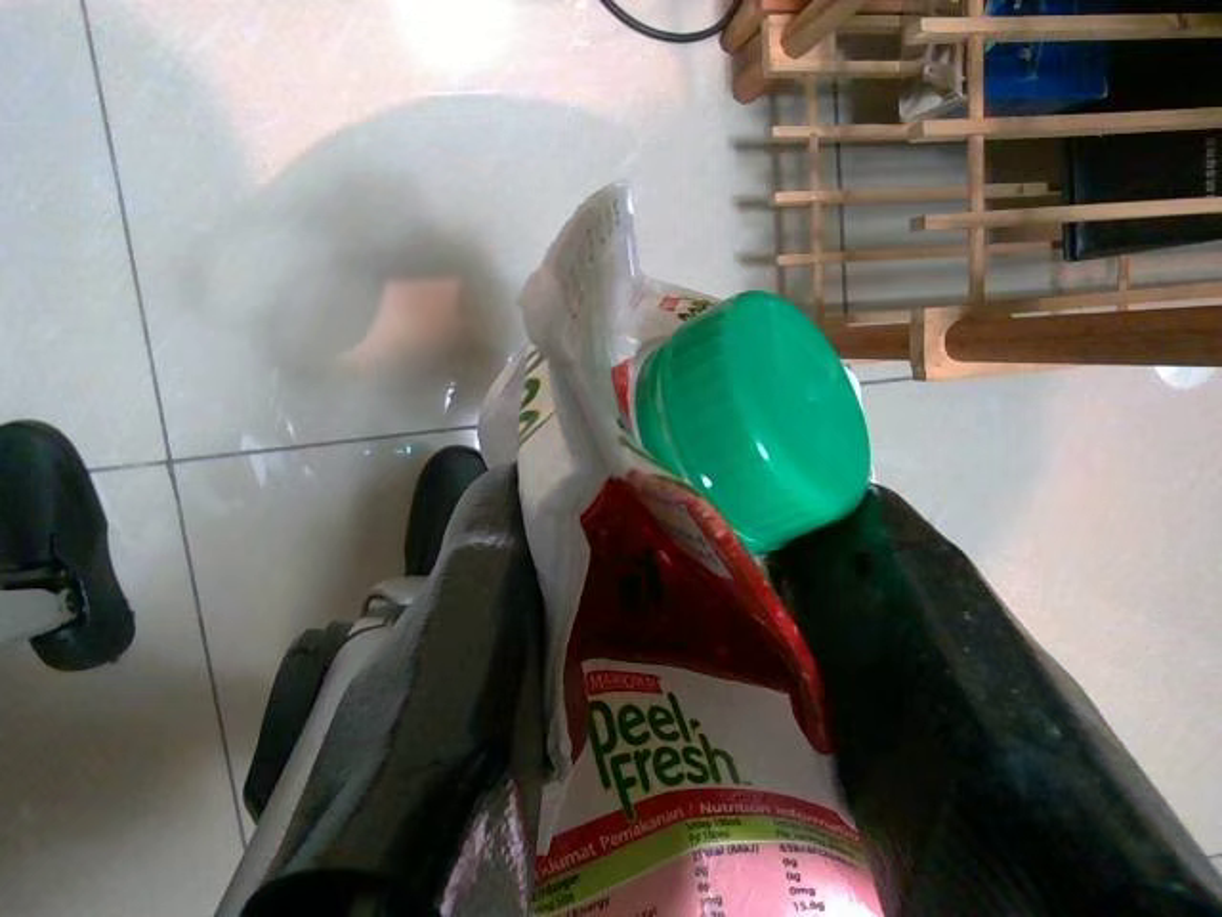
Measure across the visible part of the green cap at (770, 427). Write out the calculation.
Physical size ≈ 2.4 cm
Edge pixels: (677, 334), (851, 508)
Apparent size = √((851 − 677)² + (508 − 334)²) = 246 px
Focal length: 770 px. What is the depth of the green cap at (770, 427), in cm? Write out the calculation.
Depth = focal length × physical size ÷ apparent size = 770 × 2.4 ÷ 246 = 7.5 cm
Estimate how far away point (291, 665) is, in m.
0.344
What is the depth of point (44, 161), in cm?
55.5
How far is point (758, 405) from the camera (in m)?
0.072
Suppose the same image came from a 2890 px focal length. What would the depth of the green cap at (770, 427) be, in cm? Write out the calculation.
Depth = focal length × physical size ÷ apparent size = 2890 × 2.4 ÷ 246 = 28.2 cm
